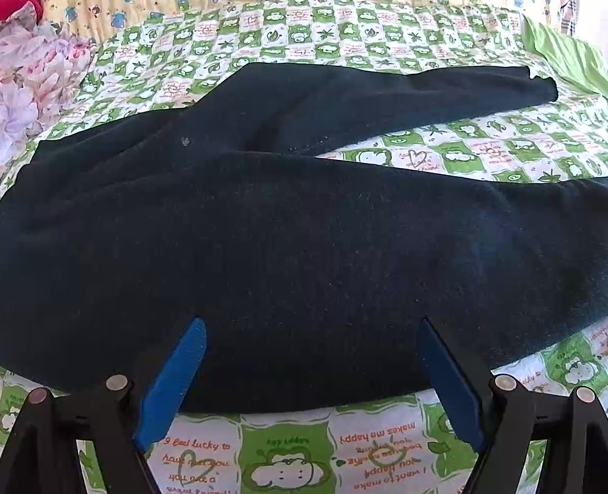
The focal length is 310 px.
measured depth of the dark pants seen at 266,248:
16.5 cm
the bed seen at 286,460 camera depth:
10.9 cm
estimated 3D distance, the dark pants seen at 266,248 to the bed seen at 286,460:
10.6 cm
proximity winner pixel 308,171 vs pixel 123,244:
pixel 123,244
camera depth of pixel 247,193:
18.9 cm
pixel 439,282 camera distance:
15.3 cm
